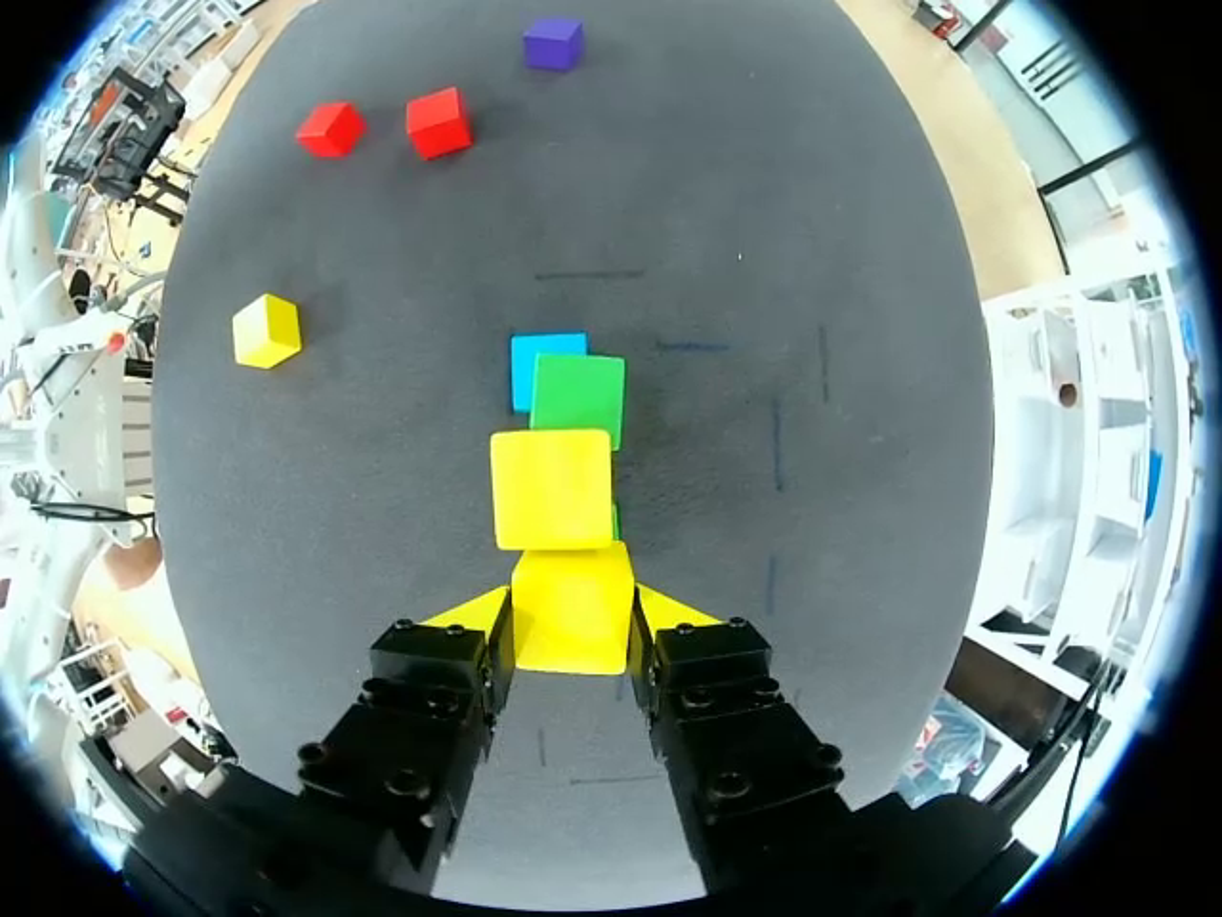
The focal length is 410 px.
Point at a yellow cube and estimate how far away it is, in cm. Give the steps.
Location: (548, 472)
Edge pixels: (551, 430), (551, 549)
Span in pixels = 549 - 430 = 119 px
Physical span ≈ 3.0 cm
Distance from the camera = focal length · physical span / span in pixels = 410 · 3.0 / 119 = 10.3 cm
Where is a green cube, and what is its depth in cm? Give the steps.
Location: (579, 390)
Edge pixels: (532, 395), (623, 404)
Span in pixels = √((623 - 532)² + (404 - 395)²) = 91 px
Physical span ≈ 2.9 cm
Distance from the camera = focal length · physical span / span in pixels = 410 · 2.9 / 91 = 13.1 cm
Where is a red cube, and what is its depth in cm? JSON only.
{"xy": [440, 128], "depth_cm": 15.8}
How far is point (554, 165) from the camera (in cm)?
18.1
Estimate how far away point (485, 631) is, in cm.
7.9
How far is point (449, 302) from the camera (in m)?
0.185
